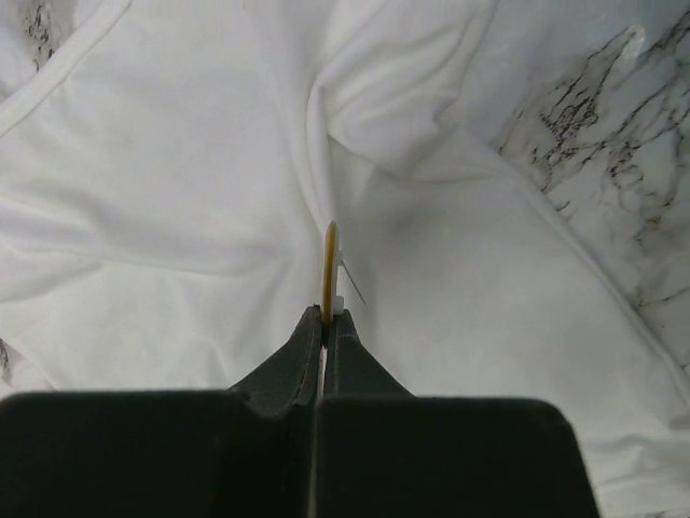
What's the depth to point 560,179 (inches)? I'd estimate 6.6 in.
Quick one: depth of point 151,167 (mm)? 187 mm from the camera.
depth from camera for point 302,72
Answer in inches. Maybe 6.4 in.
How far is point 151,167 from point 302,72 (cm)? It's about 8.1 cm.
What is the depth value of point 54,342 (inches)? Roughly 9.3 in.
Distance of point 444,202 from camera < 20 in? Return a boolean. true
